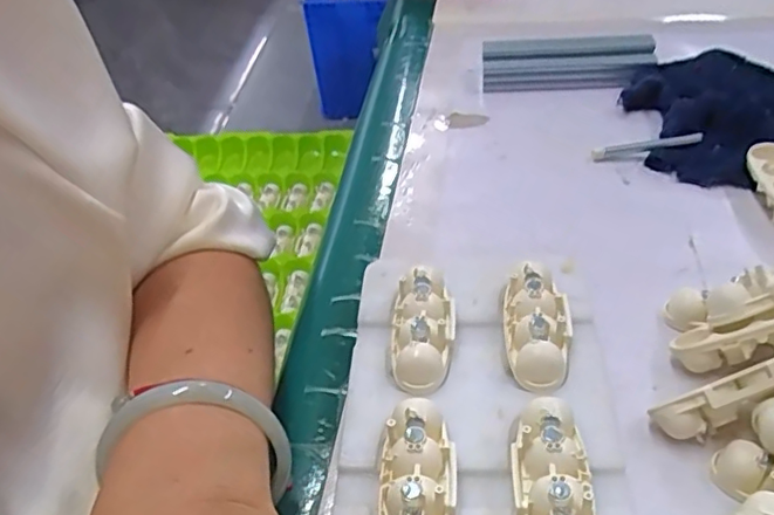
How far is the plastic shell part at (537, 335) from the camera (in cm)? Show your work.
Endpoints: (536, 263), (536, 393)
Actual size ≈ 5.2 cm
Apparent size = 393 - 263 = 130 px
Focal length ≈ 680 px
Distance from the camera = focal length * actual size / apparent size = 680 * 5.2 / 130 = 27.2 cm
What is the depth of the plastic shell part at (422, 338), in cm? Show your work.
Endpoints: (425, 265), (418, 395)
Actual size ≈ 5.2 cm
Apparent size = sqrt((425 - 418)^2 + (395 - 265)^2) = 130 px
Distance from the camera = focal length * actual size / apparent size = 680 * 5.2 / 130 = 27.2 cm
